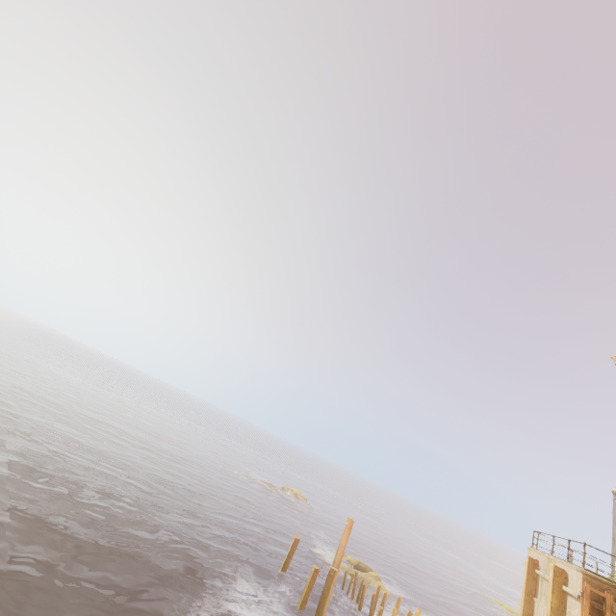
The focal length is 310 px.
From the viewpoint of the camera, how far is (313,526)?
4141 centimetres

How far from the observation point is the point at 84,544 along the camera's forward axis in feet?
51.3

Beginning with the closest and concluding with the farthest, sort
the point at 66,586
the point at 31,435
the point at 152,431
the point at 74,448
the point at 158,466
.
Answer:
the point at 66,586, the point at 31,435, the point at 74,448, the point at 158,466, the point at 152,431

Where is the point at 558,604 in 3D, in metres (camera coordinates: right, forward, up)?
(10.91, 13.41, -12.92)

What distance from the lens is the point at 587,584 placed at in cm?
1221

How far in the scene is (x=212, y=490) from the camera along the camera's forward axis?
118ft

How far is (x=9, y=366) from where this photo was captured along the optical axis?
2058 inches

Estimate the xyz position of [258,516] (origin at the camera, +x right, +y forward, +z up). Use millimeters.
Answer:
(-5542, 34438, -23299)

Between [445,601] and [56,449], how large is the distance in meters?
44.8

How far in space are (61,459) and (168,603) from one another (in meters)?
16.8

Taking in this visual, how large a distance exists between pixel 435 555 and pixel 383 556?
34707 mm

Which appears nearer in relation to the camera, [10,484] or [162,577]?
[162,577]

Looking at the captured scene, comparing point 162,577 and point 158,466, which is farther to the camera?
point 158,466

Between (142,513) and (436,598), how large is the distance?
35.4 meters

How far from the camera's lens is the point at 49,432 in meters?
29.4

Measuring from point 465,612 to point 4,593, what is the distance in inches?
1778

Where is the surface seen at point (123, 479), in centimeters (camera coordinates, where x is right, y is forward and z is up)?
(-1587, 2652, -1479)

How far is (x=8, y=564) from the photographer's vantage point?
12.2 m

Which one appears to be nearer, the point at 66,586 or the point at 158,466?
the point at 66,586

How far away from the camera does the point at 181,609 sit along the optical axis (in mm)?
14297

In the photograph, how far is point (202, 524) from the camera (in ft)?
82.4

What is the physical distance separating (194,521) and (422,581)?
33477 millimetres

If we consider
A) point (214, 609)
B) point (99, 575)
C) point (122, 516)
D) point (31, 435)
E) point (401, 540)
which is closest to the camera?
point (99, 575)
